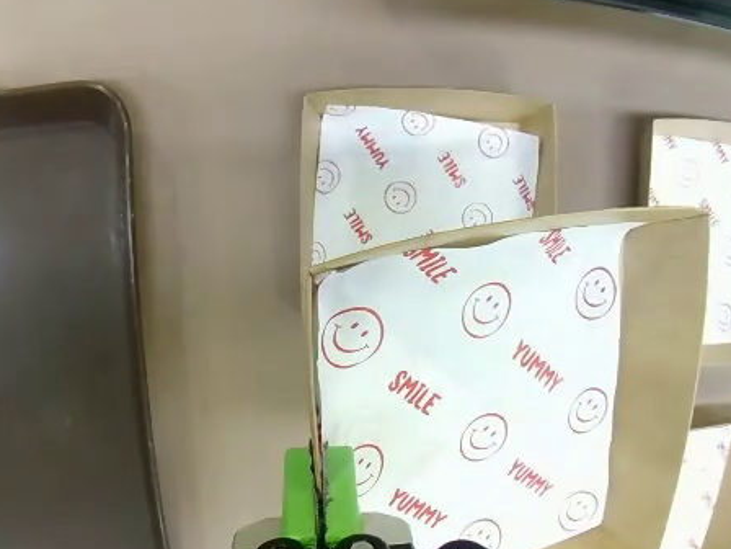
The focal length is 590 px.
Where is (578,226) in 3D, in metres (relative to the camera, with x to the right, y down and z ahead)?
(0.063, -0.014, 0.167)

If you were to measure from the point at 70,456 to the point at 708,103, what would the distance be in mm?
473

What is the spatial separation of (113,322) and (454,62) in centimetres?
24.7

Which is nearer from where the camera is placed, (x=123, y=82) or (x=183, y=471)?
(x=123, y=82)

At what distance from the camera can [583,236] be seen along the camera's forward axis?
17.1cm

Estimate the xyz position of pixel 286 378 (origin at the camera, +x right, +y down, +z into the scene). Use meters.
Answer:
(-0.046, 0.061, 0.341)

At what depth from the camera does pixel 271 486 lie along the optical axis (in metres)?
0.353

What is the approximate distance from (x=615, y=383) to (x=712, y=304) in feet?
0.690

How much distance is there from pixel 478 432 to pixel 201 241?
0.696 ft

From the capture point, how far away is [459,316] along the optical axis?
6.11 inches

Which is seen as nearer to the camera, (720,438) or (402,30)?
(402,30)

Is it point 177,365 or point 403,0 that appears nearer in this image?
point 403,0

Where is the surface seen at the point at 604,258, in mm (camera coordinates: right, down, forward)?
(75, -5, 175)

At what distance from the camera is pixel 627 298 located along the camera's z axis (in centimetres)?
18.0

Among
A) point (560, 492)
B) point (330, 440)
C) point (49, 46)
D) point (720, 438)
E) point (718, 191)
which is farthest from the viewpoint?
point (720, 438)

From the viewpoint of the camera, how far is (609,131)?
1.067 ft

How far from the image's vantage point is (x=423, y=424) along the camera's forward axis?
15.7 cm

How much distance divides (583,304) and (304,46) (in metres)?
0.215

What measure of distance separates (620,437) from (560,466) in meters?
0.027

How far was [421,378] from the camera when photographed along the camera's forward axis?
0.154 metres

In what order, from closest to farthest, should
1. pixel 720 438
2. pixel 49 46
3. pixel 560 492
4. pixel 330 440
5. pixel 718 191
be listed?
1. pixel 330 440
2. pixel 560 492
3. pixel 49 46
4. pixel 718 191
5. pixel 720 438

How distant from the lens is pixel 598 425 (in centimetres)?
18.7

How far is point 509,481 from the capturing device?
0.575ft
